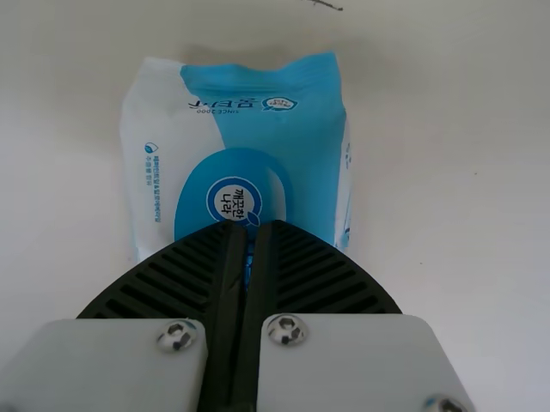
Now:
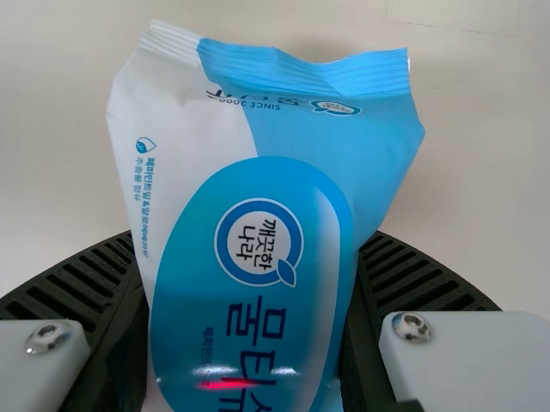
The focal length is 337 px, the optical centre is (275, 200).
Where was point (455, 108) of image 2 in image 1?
out of view
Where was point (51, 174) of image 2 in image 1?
out of view
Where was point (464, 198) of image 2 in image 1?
[403, 43]
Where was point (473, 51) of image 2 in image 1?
out of view
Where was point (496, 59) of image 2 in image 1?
out of view
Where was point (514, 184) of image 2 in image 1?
[457, 22]
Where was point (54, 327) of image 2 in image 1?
on the gripper
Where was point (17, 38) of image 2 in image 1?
out of view
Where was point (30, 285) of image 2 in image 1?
on the gripper
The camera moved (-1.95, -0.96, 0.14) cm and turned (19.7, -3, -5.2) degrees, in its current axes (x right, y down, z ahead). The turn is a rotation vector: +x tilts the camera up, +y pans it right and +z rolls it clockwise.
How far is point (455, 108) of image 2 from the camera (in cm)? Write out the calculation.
Same point in image 1: out of view, so can't triangulate
Estimated depth ≈ 15.6 cm
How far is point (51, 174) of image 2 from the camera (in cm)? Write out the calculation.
Same point in image 1: out of view, so can't triangulate
Estimated depth ≈ 16.8 cm
